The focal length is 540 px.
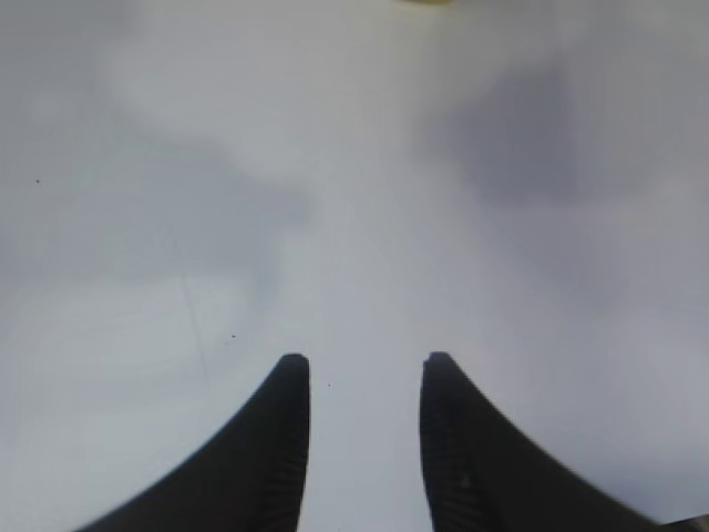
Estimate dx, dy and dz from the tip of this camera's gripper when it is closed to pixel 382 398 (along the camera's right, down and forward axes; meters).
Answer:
(0.012, 0.043, 0.150)

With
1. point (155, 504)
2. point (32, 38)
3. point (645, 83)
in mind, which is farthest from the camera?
point (645, 83)

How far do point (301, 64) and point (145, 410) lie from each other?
0.182m

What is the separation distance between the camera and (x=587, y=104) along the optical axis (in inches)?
10.81

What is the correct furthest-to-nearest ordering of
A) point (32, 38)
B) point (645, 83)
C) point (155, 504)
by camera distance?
1. point (645, 83)
2. point (32, 38)
3. point (155, 504)

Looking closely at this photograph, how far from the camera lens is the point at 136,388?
10.29 inches

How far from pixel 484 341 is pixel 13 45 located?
263 mm

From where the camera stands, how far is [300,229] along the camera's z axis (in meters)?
0.265

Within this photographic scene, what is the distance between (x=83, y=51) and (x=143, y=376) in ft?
0.507

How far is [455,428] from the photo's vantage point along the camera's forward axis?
0.087 meters

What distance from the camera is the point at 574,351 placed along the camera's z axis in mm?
278

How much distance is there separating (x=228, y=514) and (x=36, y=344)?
0.236m

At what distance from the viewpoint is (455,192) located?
271 millimetres

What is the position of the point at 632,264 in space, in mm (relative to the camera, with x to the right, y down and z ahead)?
(141, 8, 279)

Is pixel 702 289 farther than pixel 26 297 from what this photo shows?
Yes

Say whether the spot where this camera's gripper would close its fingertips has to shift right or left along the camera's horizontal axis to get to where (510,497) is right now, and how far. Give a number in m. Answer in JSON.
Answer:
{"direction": "right", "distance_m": 0.017}

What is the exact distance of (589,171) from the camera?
0.904 ft

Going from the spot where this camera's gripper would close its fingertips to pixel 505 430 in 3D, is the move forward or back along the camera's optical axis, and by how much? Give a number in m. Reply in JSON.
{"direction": "back", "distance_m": 0.034}

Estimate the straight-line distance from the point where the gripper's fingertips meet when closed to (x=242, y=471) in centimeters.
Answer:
5.0

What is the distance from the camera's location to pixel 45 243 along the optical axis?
0.841 feet

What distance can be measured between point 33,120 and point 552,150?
0.814 ft

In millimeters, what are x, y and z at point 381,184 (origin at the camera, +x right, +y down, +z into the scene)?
(13, -31, 268)

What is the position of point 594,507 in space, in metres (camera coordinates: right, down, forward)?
(0.029, 0.031, 0.066)

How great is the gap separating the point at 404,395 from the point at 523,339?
2.59 inches

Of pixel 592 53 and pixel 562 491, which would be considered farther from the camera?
pixel 592 53

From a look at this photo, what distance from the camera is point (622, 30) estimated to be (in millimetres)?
275
